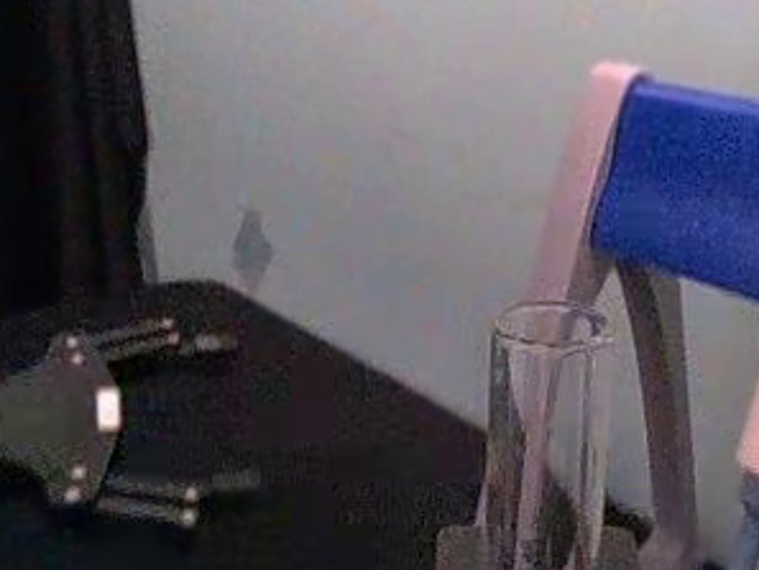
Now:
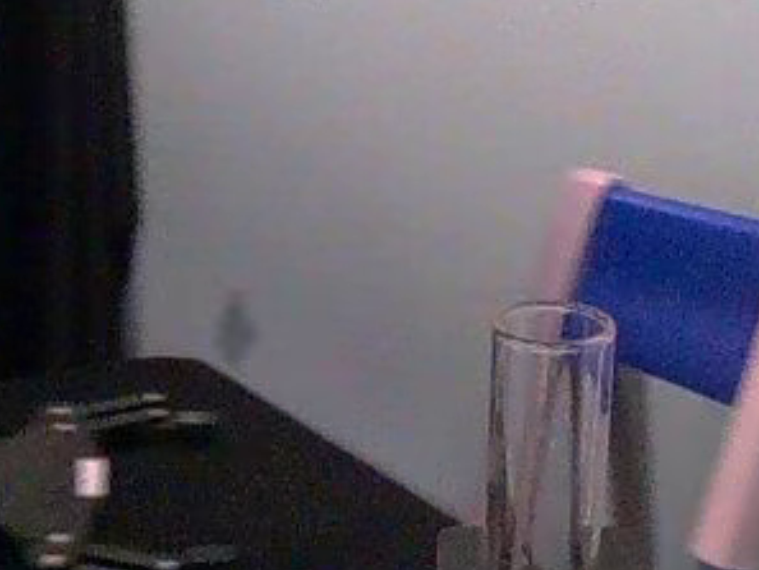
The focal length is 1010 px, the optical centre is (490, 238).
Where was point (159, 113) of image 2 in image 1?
[158, 33]
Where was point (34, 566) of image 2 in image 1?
[54, 501]
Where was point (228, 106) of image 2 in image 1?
[228, 21]
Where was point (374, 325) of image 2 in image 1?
[390, 241]
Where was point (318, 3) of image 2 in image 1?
out of view
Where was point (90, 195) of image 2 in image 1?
[93, 121]
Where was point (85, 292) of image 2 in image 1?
[95, 221]
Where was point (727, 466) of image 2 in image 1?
out of view
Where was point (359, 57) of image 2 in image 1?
out of view
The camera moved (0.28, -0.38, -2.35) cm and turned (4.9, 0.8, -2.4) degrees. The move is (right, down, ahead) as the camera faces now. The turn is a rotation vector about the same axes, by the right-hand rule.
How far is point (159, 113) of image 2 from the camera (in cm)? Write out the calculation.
In image 1: (158, 33)
Lens distortion: small
With the camera's turn undone = (158, 33) rotated by (-4.9, -0.8, 2.4) degrees = (154, 107)
Parallax in y = 107 - 113 = -6 px, too small to triangulate
Depth ≈ 96.5 cm
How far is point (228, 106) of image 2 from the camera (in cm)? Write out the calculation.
In image 1: (228, 21)
Lens distortion: small
With the camera's turn undone = (228, 21) rotated by (-4.9, -0.8, 2.4) degrees = (224, 98)
Parallax in y = 98 - 106 = -8 px, too small to triangulate
Depth ≈ 87.2 cm
